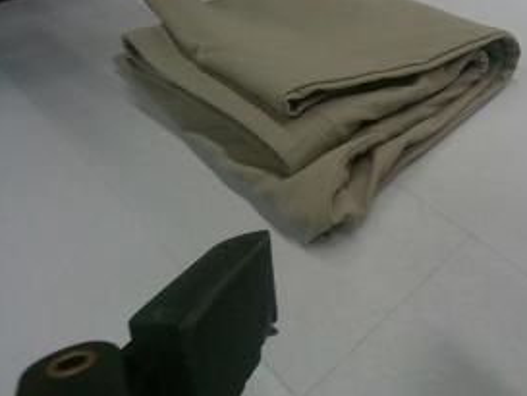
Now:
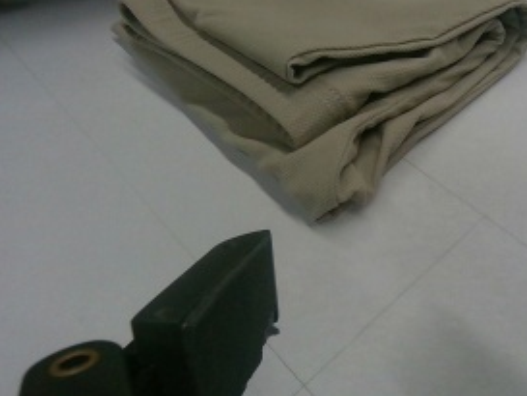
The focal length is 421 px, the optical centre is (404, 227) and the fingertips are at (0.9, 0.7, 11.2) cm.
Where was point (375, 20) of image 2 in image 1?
[367, 50]
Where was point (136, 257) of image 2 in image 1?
[133, 276]
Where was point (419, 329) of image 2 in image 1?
[410, 344]
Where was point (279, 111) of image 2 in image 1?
[275, 140]
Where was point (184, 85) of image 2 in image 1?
[183, 115]
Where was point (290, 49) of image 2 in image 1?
[287, 83]
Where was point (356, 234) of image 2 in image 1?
[348, 255]
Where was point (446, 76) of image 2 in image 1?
[433, 102]
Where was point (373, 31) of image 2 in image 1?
[366, 61]
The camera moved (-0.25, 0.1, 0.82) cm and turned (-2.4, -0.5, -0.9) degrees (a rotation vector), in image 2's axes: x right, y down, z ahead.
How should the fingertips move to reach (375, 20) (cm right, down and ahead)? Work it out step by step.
Same point in image 1: (367, 50)
Lens distortion: small
Corrected for the turn = (367, 50) rotated by (2.4, 0.5, 0.9) degrees = (373, 28)
Parallax in y = 28 - 20 = 8 px, too small to triangulate
Depth ~ 20.8 cm
Right of the camera = (x - centre x) * depth / focal length = (375 - 404) * 20.8 / 421 = -1.4 cm
Down from the camera = (y - centre y) * depth / focal length = (20 - 227) * 20.8 / 421 = -10.2 cm
From the fingertips = (right, down, depth) - fingertips = (-1.4, -10.2, 20.8) - (0.9, 0.7, 11.2) = (-2.3, -10.9, 9.6) cm
Would closing now pinch that exact spot? no
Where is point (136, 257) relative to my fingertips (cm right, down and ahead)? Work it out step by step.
Same point in image 1: (133, 276)
Lens distortion: small
Corrected for the turn = (133, 276) rotated by (2.4, 0.5, 0.9) degrees = (139, 254)
Parallax in x = 139 - 136 = 3 px, too small to triangulate
Depth ~ 16.1 cm
Right of the camera ~ -10.4 cm
Down from the camera ~ 1.2 cm
From the fingertips = (right, down, depth) - fingertips = (-10.4, 1.2, 16.1) - (0.9, 0.7, 11.2) = (-11.3, 0.5, 4.9) cm
Would closing now pinch that exact spot? no
